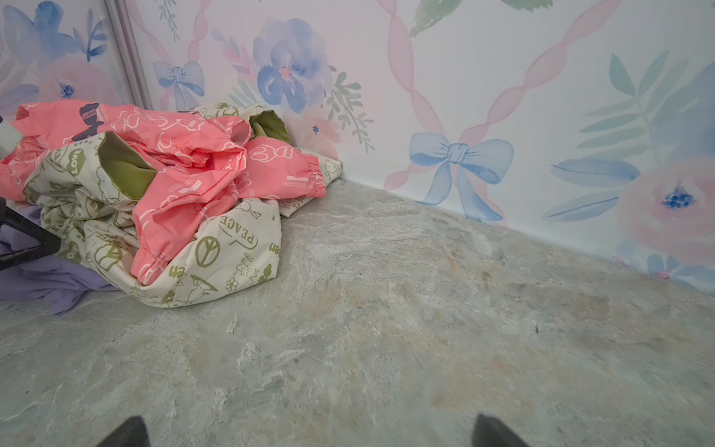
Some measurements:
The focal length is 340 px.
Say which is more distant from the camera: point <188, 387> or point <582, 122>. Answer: Point <582, 122>
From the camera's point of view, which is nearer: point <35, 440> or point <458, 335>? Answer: Point <35, 440>
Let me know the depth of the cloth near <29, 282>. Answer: 329mm
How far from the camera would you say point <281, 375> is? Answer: 309mm
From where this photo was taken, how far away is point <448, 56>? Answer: 481mm
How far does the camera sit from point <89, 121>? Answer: 418mm
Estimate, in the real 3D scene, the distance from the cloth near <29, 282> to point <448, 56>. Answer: 566mm
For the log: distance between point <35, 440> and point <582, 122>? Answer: 639mm
